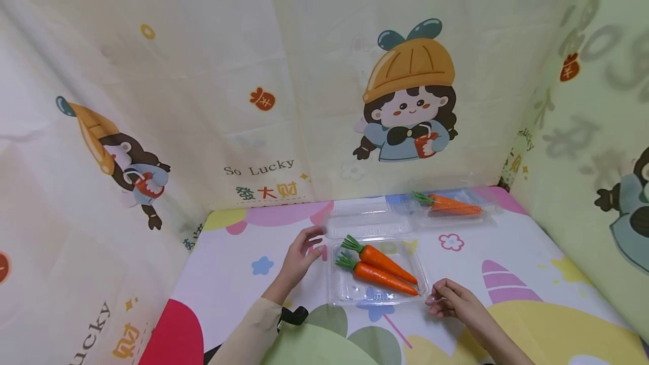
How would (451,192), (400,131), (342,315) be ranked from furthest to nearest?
(451,192) > (400,131) > (342,315)

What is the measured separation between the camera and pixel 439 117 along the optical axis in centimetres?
61.7

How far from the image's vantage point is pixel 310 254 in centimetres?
50.1

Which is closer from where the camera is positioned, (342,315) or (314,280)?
(342,315)

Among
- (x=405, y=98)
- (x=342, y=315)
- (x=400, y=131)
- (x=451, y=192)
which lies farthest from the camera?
(x=451, y=192)

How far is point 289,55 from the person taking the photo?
0.50 m

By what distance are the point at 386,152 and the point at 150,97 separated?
601mm

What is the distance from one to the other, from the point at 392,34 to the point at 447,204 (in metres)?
0.49

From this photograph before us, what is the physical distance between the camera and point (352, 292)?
56.0cm

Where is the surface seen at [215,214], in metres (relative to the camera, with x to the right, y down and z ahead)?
(-0.383, 0.126, 0.817)

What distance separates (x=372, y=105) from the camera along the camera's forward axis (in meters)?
0.58

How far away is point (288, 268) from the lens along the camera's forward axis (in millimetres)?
491

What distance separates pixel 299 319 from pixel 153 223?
42.5cm

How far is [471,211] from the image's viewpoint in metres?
0.66

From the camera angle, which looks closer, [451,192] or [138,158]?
[138,158]

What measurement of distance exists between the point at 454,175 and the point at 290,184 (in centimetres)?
50.8

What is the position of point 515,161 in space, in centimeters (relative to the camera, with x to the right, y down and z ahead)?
(58.9, -7.0, 72.6)

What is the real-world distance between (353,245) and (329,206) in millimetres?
218

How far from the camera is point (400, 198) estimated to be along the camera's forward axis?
762 millimetres

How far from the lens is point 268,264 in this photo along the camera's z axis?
0.65m

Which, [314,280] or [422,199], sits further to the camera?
[422,199]

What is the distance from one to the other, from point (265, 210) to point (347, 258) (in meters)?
0.35

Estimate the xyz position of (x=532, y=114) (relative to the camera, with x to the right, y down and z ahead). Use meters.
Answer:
(0.570, -0.208, 0.645)
